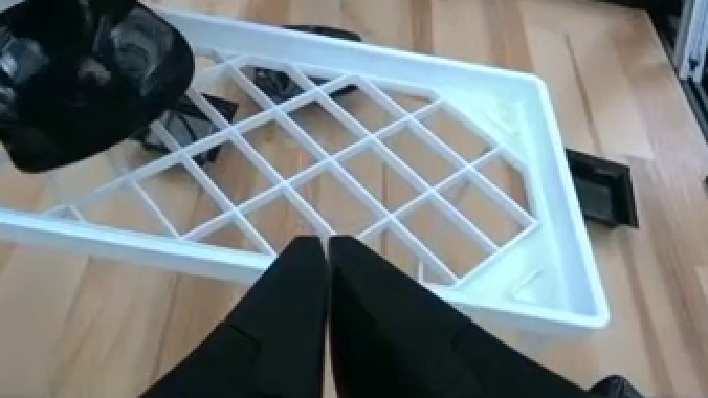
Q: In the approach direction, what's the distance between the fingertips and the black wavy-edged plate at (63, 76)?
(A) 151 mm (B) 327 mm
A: A
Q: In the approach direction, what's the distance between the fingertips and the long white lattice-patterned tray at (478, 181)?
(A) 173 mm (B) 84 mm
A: A
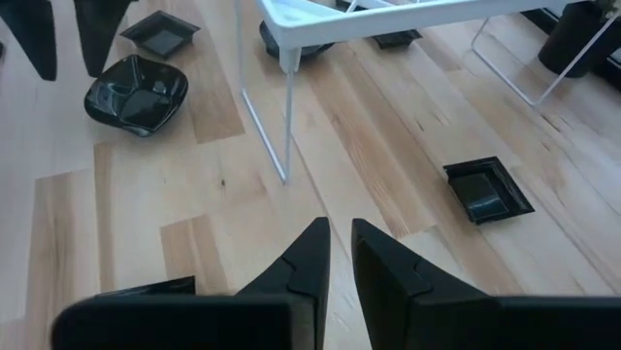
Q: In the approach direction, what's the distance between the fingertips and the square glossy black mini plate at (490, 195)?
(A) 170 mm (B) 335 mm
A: A
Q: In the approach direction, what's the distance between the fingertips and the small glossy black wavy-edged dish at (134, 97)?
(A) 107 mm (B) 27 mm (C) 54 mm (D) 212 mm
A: D
